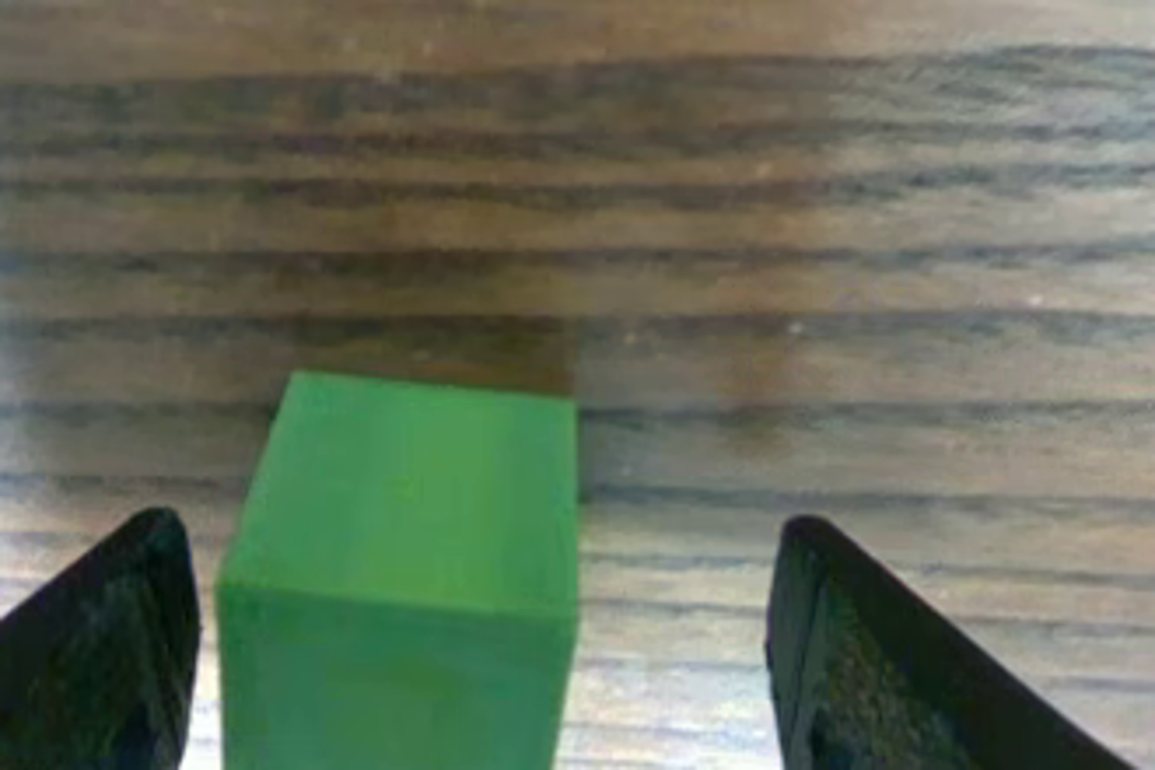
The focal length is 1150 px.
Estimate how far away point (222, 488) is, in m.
0.109
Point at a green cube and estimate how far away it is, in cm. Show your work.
Location: (397, 600)
Edge pixels: (218, 587), (576, 624)
Size in pixels = √((576 - 218)² + (624 - 587)²) = 360 px
True size ≈ 2.5 cm
Depth = focal length · true size / size in pixels = 1150 · 2.5 / 360 = 8.0 cm
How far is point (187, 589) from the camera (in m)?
0.093
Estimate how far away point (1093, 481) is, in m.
0.103
